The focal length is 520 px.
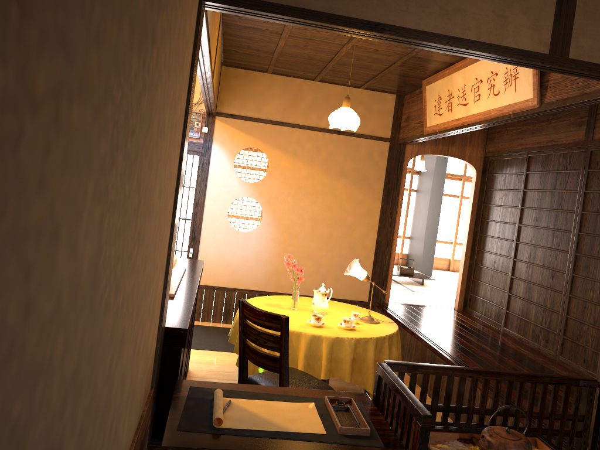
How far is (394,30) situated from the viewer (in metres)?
2.39

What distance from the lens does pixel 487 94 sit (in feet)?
13.9

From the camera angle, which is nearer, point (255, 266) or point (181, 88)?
point (181, 88)

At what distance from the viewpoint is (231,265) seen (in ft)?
20.4

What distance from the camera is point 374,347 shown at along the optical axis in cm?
378

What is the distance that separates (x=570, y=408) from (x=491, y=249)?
2.88 meters

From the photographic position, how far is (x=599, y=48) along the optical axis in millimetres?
2554

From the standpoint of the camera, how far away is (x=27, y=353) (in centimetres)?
59

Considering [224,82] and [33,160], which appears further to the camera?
[224,82]

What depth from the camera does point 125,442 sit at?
5.22ft

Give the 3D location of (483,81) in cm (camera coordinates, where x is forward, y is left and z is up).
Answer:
(429, -151, 106)

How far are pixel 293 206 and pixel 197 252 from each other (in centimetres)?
127

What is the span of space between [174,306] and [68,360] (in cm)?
210

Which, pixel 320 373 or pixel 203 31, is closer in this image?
pixel 203 31

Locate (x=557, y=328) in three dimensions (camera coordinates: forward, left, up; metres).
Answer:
(4.88, -2.42, -1.11)

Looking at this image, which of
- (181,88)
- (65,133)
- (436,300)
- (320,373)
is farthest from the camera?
(436,300)

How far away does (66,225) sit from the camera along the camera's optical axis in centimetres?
68

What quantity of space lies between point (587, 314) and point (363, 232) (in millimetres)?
2655

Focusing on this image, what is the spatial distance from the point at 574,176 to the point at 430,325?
2081 mm

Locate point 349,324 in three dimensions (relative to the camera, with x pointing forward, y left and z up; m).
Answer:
(3.92, -0.37, -0.86)

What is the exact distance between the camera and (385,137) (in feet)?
21.0

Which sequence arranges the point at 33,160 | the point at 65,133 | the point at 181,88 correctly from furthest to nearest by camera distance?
the point at 181,88 → the point at 65,133 → the point at 33,160

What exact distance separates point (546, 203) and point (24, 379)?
5.48 m
